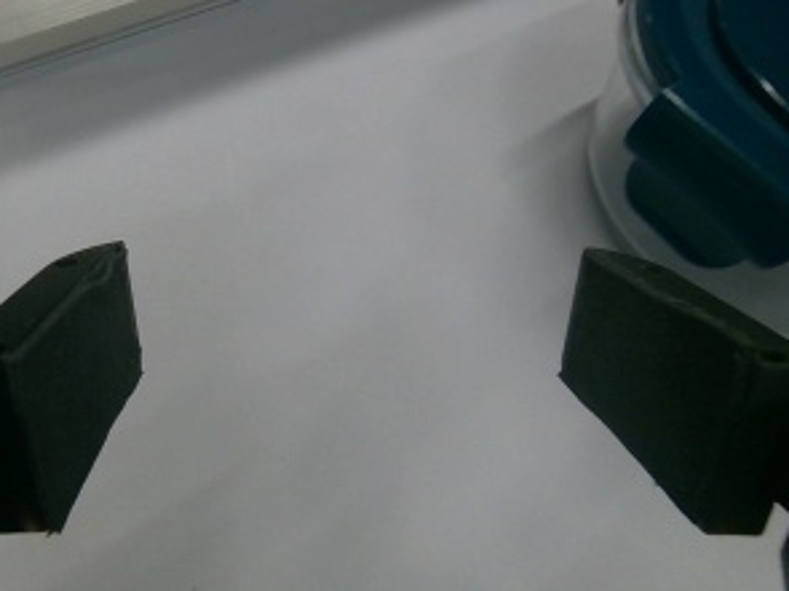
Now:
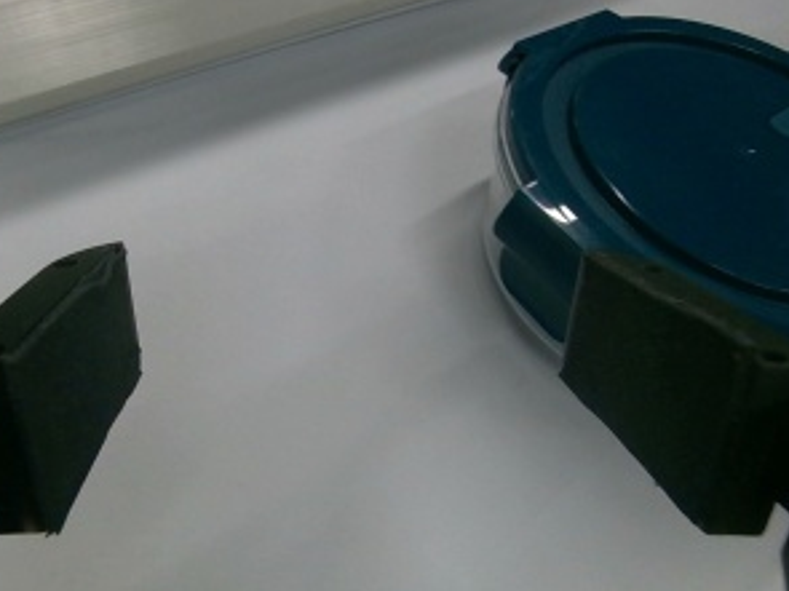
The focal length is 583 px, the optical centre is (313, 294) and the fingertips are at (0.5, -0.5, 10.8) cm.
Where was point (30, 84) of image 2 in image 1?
[38, 20]
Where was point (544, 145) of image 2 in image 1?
[680, 41]
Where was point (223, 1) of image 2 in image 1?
out of view
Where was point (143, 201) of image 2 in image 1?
[168, 148]
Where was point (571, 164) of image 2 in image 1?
[711, 60]
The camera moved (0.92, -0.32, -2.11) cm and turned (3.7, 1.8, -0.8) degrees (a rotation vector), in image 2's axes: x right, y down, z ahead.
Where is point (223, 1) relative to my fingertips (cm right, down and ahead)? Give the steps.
In image 1: out of view, so can't triangulate
Depth by eye: about 29.0 cm
Right of the camera = (x - centre x) * depth / focal length = (223 - 313) * 29.0 / 583 = -4.5 cm
Down from the camera = (y - centre y) * depth / focal length = (1 - 294) * 29.0 / 583 = -14.6 cm
From the fingertips = (right, down, depth) - fingertips = (-4.5, -14.6, 29.0) - (0.5, -0.5, 10.8) = (-5.0, -14.1, 18.2) cm
Is that point where the fingertips would close? no
